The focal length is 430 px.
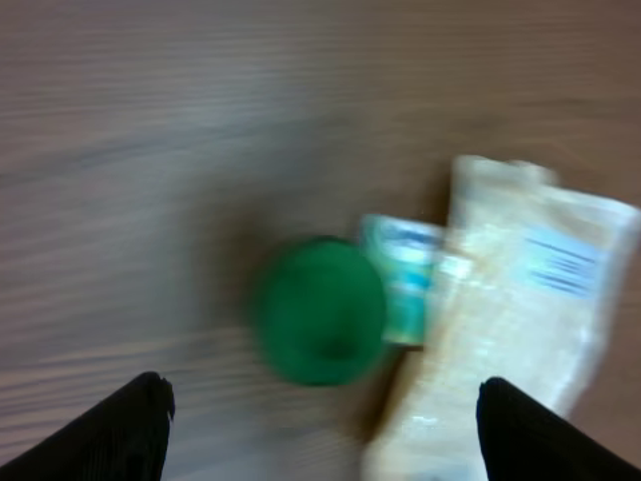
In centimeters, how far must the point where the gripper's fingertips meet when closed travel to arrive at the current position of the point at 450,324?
17.1

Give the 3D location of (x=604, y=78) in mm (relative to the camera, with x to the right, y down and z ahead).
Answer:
(201, -115, 297)

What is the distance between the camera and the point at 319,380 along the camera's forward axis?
0.628ft

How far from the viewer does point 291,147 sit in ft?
0.85

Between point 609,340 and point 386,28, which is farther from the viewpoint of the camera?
point 609,340

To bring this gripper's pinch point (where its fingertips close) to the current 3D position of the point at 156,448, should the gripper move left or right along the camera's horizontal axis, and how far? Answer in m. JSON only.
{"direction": "left", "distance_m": 0.036}

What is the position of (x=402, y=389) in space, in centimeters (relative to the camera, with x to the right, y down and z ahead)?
(4.9, 8.9, 25.8)

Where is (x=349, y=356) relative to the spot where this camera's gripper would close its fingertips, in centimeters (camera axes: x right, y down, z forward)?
(1.0, 1.7, 9.7)

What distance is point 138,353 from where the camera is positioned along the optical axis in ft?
0.83

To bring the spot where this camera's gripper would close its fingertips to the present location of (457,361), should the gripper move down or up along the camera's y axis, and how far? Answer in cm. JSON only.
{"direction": "down", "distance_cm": 3.7}

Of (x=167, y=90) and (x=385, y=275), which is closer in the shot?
(x=385, y=275)

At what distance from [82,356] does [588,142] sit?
0.36m

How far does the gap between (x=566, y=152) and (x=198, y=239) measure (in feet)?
0.84

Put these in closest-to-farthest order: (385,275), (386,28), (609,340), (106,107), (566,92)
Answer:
(385,275) < (106,107) < (386,28) < (566,92) < (609,340)

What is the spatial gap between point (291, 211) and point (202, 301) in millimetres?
75

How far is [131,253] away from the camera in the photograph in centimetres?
24.6

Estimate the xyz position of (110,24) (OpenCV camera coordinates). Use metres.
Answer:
(-0.111, -0.114, 0.230)

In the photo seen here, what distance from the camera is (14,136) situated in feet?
0.75

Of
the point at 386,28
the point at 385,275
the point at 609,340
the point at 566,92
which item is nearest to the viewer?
the point at 385,275

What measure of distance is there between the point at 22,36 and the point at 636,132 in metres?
0.39

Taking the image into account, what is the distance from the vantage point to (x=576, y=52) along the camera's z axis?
290 mm

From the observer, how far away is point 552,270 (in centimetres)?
24.5

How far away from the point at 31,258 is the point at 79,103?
8.7 centimetres

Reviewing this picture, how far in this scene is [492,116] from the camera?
0.28 meters

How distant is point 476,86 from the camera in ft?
0.91

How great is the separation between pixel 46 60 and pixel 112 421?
0.737ft
